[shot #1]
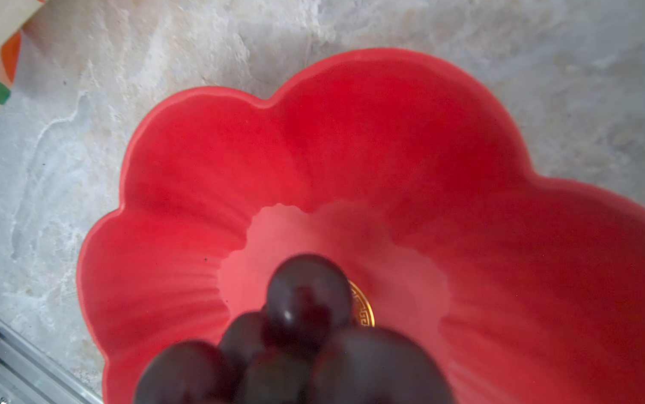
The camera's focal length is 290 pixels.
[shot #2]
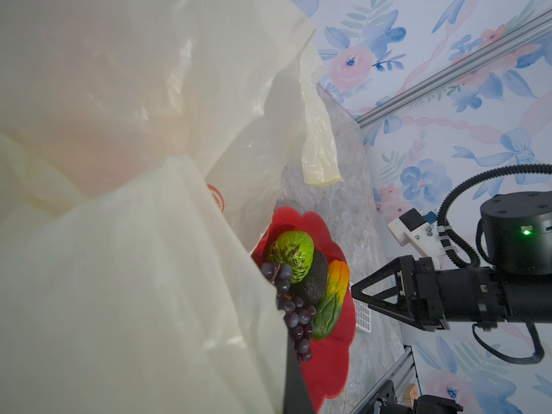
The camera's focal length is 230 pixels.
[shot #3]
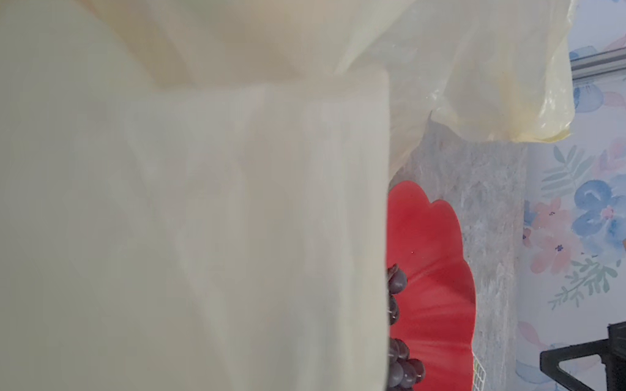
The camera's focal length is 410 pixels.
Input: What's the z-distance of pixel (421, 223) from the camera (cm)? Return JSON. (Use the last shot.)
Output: {"value_cm": 36.3}
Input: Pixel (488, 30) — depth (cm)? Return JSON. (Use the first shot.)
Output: {"value_cm": 13.2}
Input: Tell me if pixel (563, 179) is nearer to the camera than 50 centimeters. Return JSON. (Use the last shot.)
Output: {"value": false}
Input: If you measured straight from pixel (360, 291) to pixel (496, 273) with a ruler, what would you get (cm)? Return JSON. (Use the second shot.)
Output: {"value_cm": 14.5}
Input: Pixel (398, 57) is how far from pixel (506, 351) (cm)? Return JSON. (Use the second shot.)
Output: {"value_cm": 76.5}
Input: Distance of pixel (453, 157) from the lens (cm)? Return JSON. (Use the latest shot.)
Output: {"value_cm": 51.5}
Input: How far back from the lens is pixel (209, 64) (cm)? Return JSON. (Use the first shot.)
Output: {"value_cm": 15.3}
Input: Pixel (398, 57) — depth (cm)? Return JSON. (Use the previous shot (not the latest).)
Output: {"value_cm": 65.2}
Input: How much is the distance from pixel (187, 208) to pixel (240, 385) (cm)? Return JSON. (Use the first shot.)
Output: {"value_cm": 9.7}
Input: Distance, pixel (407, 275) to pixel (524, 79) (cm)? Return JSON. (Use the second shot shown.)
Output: {"value_cm": 71.5}
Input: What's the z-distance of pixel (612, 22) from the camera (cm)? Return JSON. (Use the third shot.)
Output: {"value_cm": 71.1}
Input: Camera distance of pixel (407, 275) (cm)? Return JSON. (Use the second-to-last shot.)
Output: {"value_cm": 26.4}
